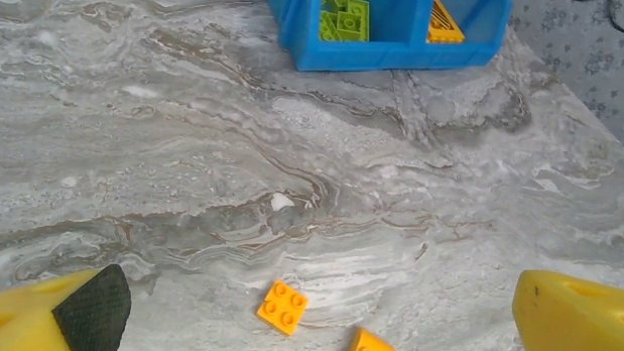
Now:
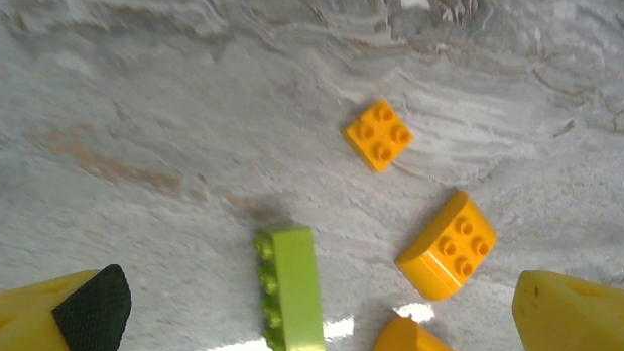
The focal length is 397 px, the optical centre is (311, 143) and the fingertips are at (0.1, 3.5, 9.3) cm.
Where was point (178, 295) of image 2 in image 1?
out of view
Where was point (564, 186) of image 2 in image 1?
[438, 293]
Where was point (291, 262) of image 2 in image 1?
out of view
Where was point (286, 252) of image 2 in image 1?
out of view
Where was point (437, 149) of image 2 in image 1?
[331, 301]
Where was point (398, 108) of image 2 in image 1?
[292, 281]
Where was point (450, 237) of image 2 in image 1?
out of view
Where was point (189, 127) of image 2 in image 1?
out of view
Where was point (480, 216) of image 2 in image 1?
[379, 341]
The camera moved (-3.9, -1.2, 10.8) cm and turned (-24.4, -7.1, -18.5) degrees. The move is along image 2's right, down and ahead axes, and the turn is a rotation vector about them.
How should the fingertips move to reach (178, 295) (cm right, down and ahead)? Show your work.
Match in image 1: out of view, so can't triangulate
Depth by eye ~ 19.6 cm
Right of the camera = (x - centre x) * depth / focal length = (178 - 311) * 19.6 / 397 = -6.6 cm
Down from the camera = (y - centre y) * depth / focal length = (295 - 143) * 19.6 / 397 = 7.5 cm
Offset = (right, down, depth) - fingertips = (-6.6, 7.5, 19.6) - (0.1, 3.5, 9.3) = (-6.7, 4.0, 10.3) cm
Between the fingers? no
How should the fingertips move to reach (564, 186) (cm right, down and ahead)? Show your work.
Match in image 1: (438, 293)
Lens distortion: small
Without the rotation = (438, 293) rotated by (24.4, 7.1, 18.5) degrees = (455, 161)
Shift in x = 455 - 564 = -109 px
Pixels from centre = 455 - 311 = 144 px
Depth = (focal length * move right - pixels from centre * move ahead) / shift = (397 * (-3.9) - 144 * 10.8) / (-109) = (-1548.3 - 1555.2) / (-109) = -3103.5 / (-109) = 28.5 cm
Right of the camera ~ 18.4 cm
Down from the camera ~ 3.1 cm
Offset = (right, down, depth) - fingertips = (18.4, 3.1, 28.5) - (0.1, 3.5, 9.3) = (18.3, -0.4, 19.2) cm
Between the fingers? no
